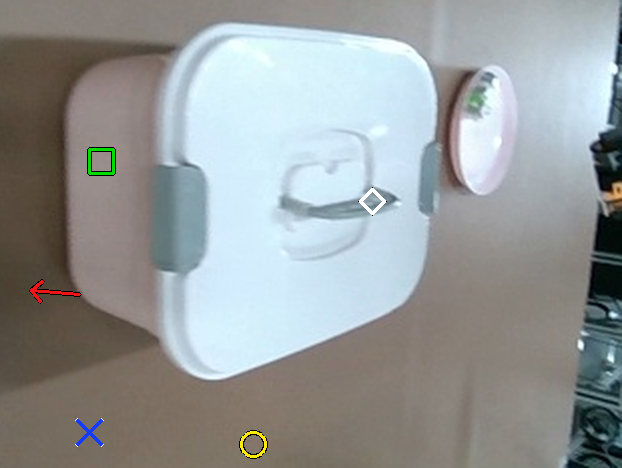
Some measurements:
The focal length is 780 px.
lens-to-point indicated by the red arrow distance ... 0.564 m
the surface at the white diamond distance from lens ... 0.637 m
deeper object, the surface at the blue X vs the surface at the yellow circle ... the surface at the yellow circle
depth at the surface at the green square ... 0.528 m
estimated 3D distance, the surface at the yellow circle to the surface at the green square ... 0.401 m
